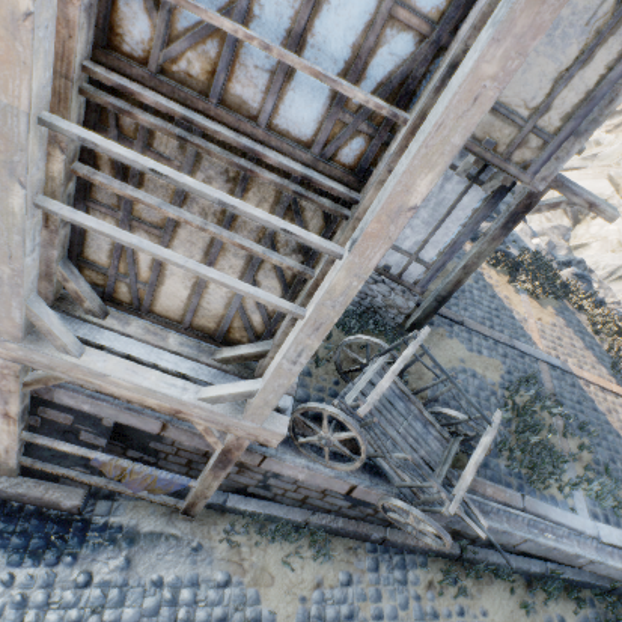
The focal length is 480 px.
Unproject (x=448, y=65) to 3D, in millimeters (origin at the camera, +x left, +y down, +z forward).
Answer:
(-1000, -1780, 3363)

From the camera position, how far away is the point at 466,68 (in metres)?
2.89

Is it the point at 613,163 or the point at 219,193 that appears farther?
the point at 613,163

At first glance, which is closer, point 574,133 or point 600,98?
point 600,98

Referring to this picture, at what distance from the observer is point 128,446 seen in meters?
7.75

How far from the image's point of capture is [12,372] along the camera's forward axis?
583 centimetres

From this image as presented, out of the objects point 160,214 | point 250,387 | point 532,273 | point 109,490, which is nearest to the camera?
point 160,214

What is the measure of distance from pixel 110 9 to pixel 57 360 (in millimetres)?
3563

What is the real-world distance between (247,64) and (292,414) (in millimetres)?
4460

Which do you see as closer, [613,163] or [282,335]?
[282,335]

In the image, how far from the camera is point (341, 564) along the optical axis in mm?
8355

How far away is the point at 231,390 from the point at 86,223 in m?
2.40

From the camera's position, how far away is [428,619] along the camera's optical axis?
8.07 m

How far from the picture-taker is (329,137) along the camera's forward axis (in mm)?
4282

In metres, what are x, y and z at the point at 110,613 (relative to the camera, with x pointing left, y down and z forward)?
(2.82, 4.31, 7.29)

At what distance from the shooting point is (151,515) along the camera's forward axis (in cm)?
824

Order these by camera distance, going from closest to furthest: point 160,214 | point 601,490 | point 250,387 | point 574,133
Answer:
point 160,214 < point 250,387 < point 574,133 < point 601,490

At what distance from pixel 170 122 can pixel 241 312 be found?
2358 mm

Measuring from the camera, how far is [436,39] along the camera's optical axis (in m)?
3.56

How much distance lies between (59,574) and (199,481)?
7.89 ft

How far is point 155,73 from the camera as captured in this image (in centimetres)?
410

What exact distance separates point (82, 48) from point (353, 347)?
6.31 metres

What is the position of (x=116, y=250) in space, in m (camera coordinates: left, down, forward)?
(2.15, -0.68, 5.57)
